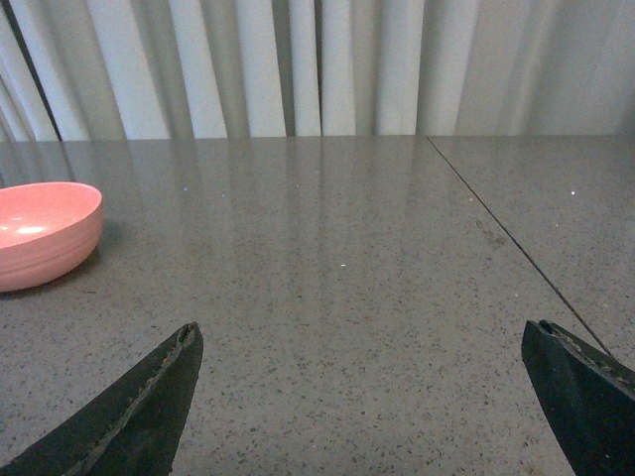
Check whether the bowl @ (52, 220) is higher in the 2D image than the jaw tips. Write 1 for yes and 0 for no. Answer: 1
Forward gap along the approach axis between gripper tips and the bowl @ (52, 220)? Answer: 26.8 centimeters
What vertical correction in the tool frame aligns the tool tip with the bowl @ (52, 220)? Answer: down 10.4 centimeters
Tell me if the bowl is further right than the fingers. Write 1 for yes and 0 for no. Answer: 0
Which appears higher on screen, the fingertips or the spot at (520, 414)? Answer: the fingertips
